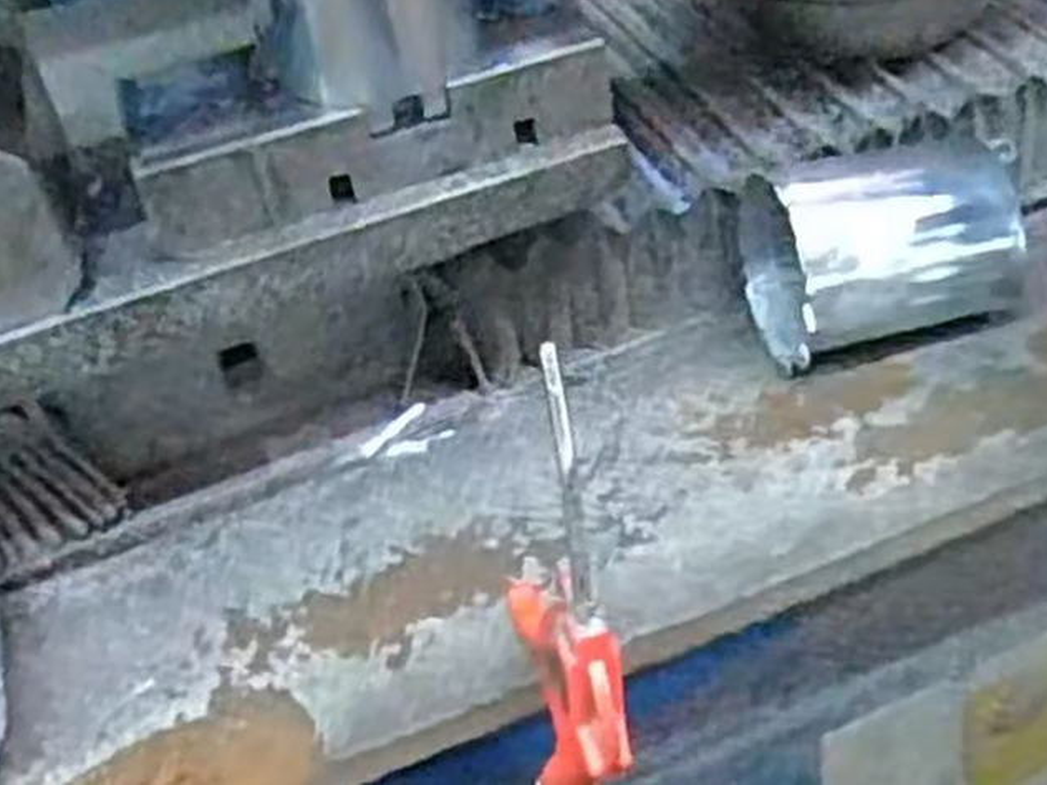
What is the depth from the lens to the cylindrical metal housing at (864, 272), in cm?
63.1
